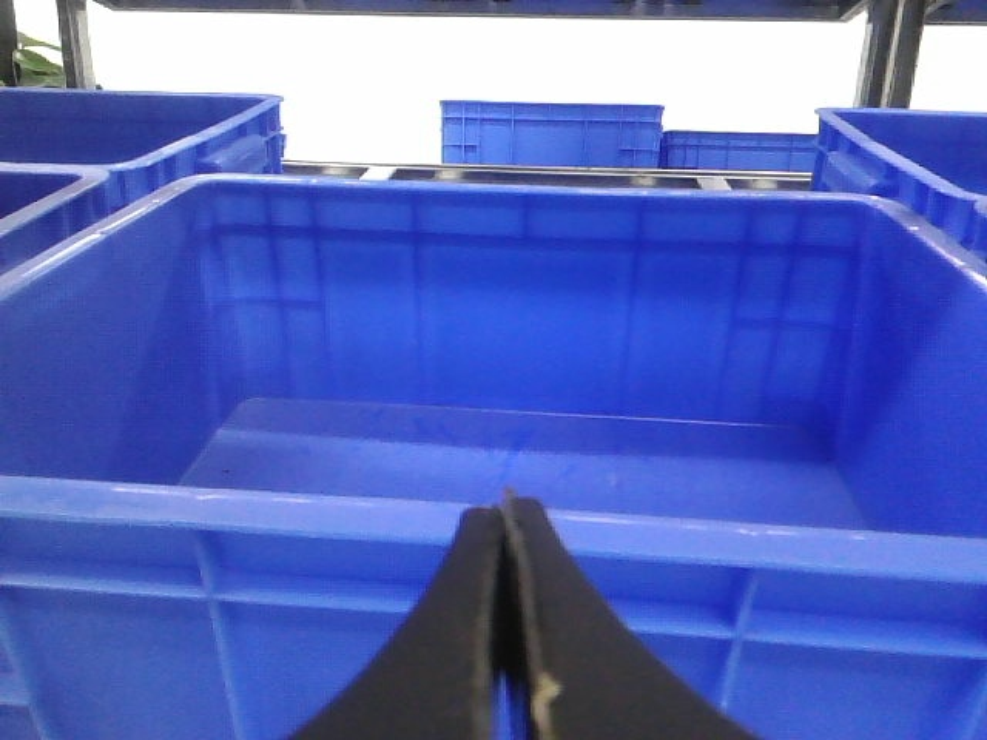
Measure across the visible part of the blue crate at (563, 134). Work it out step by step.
True size ≈ 42.2 cm
Edges: (442, 131), (660, 137)
Size in the image = √((660 - 442)² + (137 - 131)²) = 218 px
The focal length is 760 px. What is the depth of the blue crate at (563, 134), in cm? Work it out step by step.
Distance from the camera = focal length · true size / size in the image = 760 · 42.2 / 218 = 147.1 cm
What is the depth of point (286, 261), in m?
0.495
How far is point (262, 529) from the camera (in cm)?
18.8
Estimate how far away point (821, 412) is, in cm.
49.9
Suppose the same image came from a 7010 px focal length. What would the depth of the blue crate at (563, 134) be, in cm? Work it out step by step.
Distance from the camera = focal length · true size / size in the image = 7010 · 42.2 / 218 = 1357.0 cm
